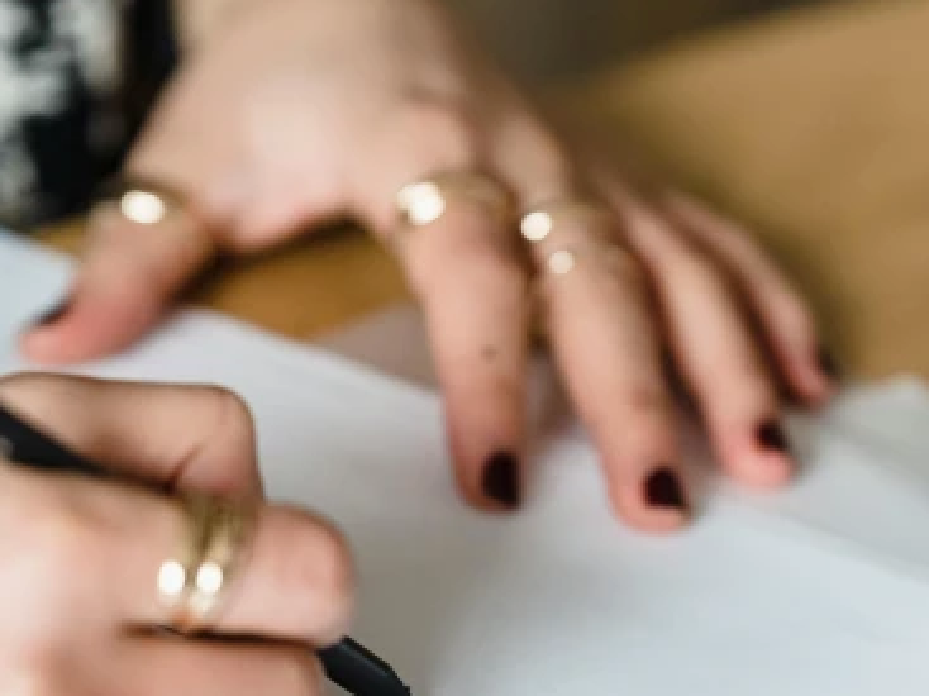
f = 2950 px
Is the gold ring near (x=203, y=560) farther from the camera than the surface at (x=917, y=355)? Reply YES or NO. -> NO
Please determine how far apart the surface at (x=836, y=669) and the gold ring near (x=203, y=560) are. I need it in millimetres. Roughly is fine. -> ~114 mm
Work out how far the surface at (x=213, y=203) is from the surface at (x=821, y=218). I need it in millimetres. Roughly is fine. -> ~132 mm
How far into the scene is the surface at (x=836, y=669), counting from the camera? I need it in millimetres. Roughly is fine. -> ~477 mm
Determine whether the surface at (x=821, y=218) is located at a distance greater than 450 mm from the camera. Reply YES or NO. -> YES
